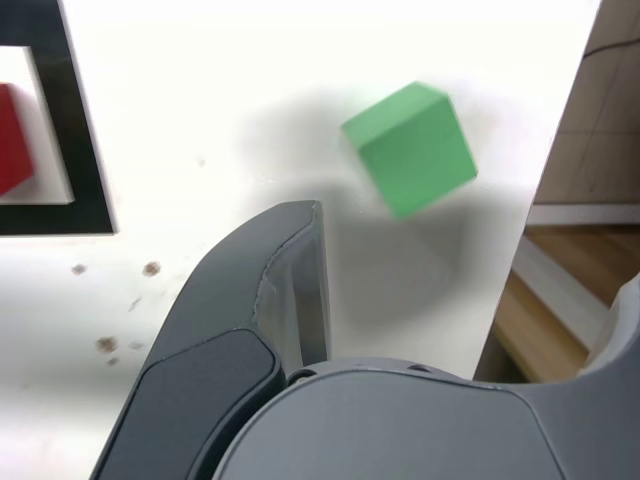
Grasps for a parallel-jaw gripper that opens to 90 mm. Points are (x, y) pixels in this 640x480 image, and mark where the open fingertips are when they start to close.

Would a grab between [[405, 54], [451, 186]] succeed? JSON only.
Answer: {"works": true}

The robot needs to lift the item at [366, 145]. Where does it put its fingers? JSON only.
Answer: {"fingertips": [[341, 176], [460, 108]]}

